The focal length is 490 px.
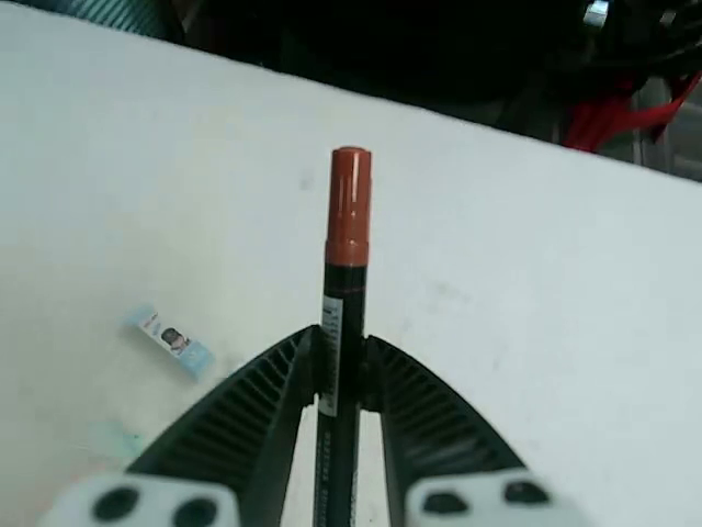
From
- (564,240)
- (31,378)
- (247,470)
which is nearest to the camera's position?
(247,470)

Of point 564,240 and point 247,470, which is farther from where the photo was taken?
point 564,240

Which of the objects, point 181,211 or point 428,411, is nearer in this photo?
point 428,411

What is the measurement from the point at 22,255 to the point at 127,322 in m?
0.093

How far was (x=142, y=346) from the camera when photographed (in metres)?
0.326

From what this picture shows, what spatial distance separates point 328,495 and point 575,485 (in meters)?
0.240

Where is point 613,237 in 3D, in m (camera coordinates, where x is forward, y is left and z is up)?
(0.407, -0.206, 0.021)

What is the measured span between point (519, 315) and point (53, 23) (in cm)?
47.5

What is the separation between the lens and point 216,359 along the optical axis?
32.7 cm

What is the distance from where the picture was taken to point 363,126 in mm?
428

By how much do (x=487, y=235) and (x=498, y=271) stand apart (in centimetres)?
3.2

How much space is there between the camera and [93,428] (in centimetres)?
30.0

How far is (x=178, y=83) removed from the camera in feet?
1.400

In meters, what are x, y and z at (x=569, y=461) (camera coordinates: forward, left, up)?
(0.322, -0.134, -0.128)

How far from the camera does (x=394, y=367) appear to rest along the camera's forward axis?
11.8cm

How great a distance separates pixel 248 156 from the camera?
1.319ft

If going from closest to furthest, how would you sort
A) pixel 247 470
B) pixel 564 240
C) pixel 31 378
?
pixel 247 470 < pixel 31 378 < pixel 564 240

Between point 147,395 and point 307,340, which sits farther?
point 147,395

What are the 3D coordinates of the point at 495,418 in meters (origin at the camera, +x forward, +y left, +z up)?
(0.329, -0.088, -0.103)

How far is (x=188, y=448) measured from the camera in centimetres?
8.8

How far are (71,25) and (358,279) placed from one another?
462mm

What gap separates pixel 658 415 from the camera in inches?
13.49

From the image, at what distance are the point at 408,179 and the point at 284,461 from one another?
33.1cm
